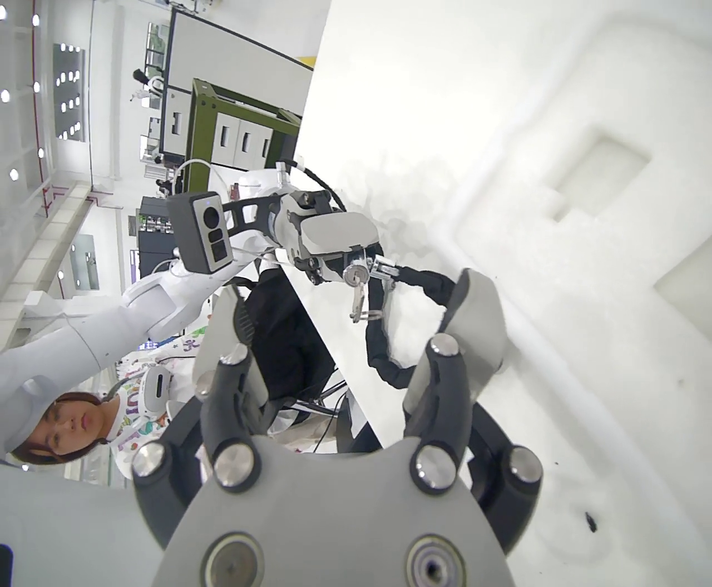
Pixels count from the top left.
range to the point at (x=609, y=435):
5.5 in
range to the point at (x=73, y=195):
193.9 in
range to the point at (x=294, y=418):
33.0 in
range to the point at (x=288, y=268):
24.8 in
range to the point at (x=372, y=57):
14.0 in
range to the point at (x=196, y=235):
8.3 in
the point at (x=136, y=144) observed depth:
194.8 in
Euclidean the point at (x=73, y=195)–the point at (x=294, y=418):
278.4 in
